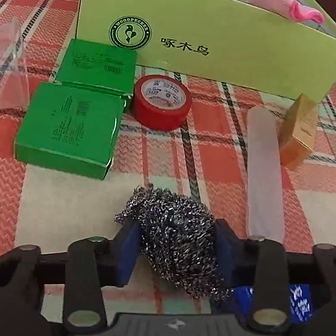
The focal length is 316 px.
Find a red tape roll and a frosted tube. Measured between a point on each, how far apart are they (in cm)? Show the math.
Red tape roll: pixel (162, 103), depth ≈ 23.3 cm
Frosted tube: pixel (261, 168), depth ≈ 23.7 cm
Difference across the image ≈ 9.1 cm
Depth difference = 23.7 - 23.3 = 0.4 cm
Distance = √(difference across the image² + depth difference²) = √(9.1² + 0.4²) = 9.1 cm
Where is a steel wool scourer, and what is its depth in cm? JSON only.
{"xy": [177, 240], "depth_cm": 14.3}
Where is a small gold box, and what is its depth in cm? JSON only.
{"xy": [299, 130], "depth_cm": 25.3}
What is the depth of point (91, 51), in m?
0.244
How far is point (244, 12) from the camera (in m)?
0.243
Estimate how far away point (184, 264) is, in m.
0.142
